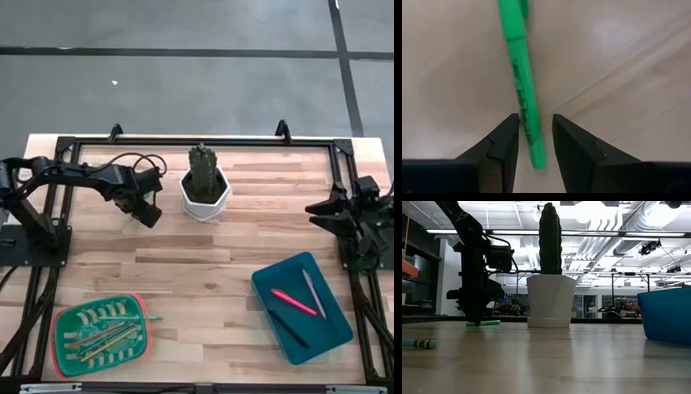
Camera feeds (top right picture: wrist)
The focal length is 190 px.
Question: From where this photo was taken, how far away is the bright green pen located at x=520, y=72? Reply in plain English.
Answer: The range from the camera to the bright green pen located at x=520, y=72 is 3.8 inches.

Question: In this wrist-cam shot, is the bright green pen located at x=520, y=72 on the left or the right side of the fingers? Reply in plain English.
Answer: Horizontally, the bright green pen located at x=520, y=72 is offset from the gripper to the left.

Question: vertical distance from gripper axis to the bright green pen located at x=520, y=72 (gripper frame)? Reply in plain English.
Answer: The vertical component of the bright green pen located at x=520, y=72's offset from the gripper axis, in the wrist image, is 1.2 inches up.

